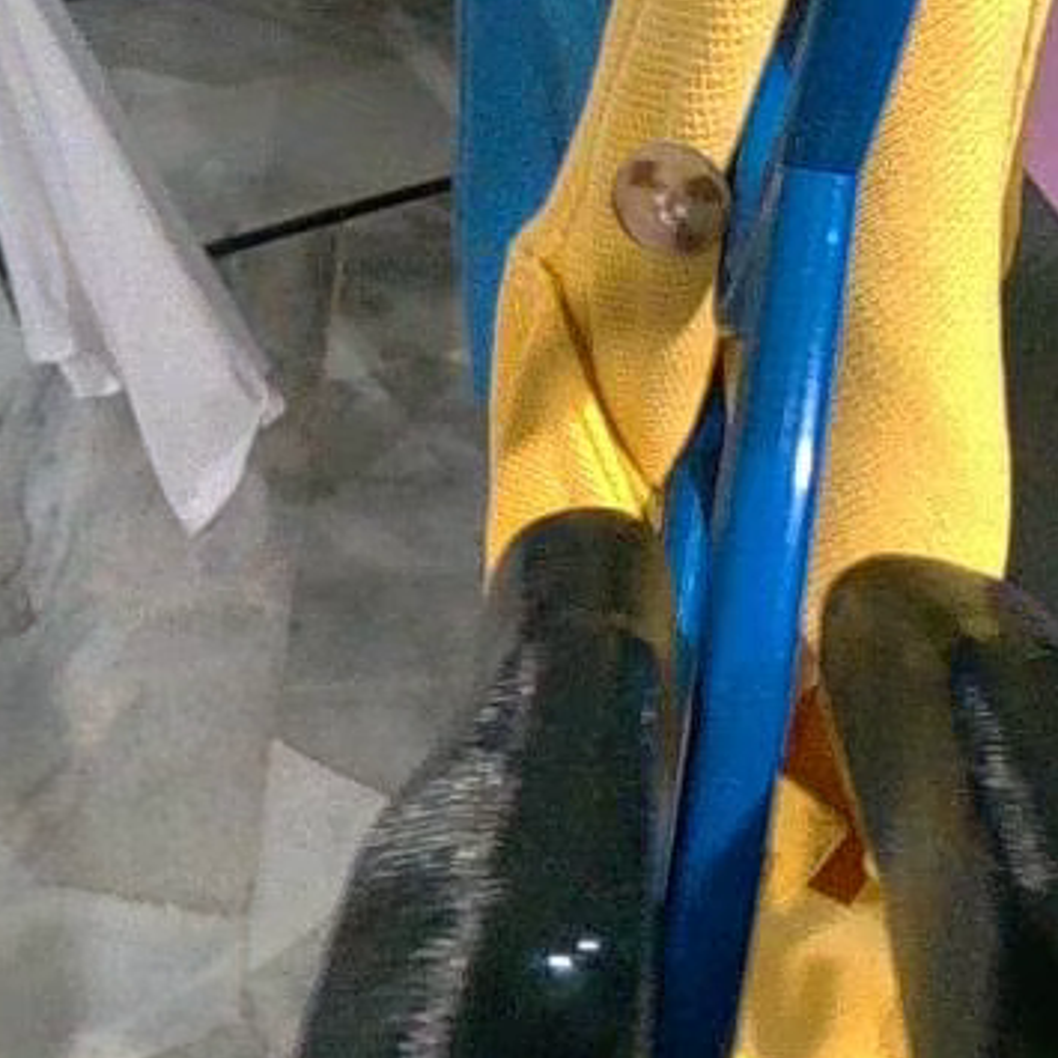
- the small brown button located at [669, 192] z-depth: 11.2 centimeters
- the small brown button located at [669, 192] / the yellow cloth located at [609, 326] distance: 1.5 centimeters
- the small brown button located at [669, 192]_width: 1.1 centimeters
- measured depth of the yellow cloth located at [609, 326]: 12.0 centimeters
